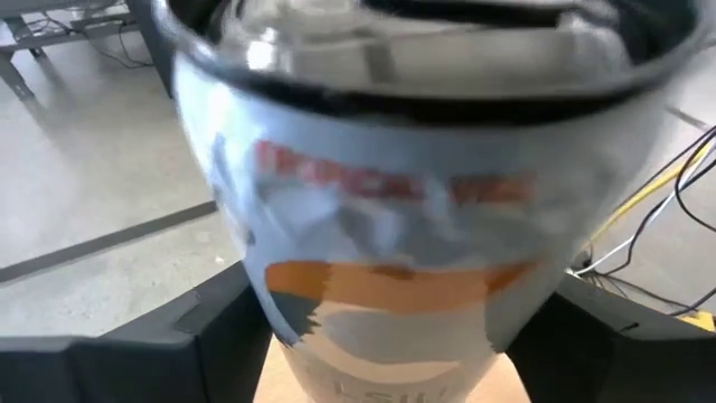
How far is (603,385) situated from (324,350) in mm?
49

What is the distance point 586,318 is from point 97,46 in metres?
3.370

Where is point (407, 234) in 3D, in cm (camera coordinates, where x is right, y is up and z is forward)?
(0.7, -0.5, 5.2)

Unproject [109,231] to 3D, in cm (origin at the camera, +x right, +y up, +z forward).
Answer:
(-99.5, -11.5, 145.0)

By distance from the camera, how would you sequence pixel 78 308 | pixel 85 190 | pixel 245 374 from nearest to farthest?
pixel 245 374 < pixel 78 308 < pixel 85 190

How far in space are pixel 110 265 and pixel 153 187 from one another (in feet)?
1.408

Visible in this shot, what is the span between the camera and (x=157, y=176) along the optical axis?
168.4 cm

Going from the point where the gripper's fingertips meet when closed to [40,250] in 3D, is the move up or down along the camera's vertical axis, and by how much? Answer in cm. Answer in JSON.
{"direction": "down", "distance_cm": 16.5}

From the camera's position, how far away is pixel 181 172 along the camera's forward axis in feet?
5.559

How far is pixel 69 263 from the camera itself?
133.3 centimetres

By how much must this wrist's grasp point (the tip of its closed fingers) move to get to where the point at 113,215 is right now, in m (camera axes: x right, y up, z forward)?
(-1.027, -0.035, 1.400)

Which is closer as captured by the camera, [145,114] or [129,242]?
[129,242]

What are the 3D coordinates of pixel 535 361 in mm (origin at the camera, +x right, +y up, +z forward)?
(39, -35, 80)

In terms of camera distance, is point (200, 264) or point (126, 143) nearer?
point (200, 264)

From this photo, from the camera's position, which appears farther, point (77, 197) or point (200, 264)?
point (77, 197)

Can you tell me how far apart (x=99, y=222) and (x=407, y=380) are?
1.770 metres

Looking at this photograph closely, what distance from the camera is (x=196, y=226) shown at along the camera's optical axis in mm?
1451

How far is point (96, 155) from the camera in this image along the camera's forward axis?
1.809 metres

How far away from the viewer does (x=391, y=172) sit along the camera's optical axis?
0.157ft

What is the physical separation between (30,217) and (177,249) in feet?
2.356

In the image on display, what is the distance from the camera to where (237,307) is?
7.2 cm

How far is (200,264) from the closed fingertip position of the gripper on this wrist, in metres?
1.354

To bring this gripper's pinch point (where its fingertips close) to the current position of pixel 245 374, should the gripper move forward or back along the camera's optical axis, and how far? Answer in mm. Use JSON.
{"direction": "back", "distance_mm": 31}

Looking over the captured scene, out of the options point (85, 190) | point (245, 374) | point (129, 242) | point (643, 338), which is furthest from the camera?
point (85, 190)

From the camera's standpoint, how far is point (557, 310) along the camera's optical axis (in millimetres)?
72

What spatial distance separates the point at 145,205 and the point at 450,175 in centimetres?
175.6

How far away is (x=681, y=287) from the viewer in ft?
4.406
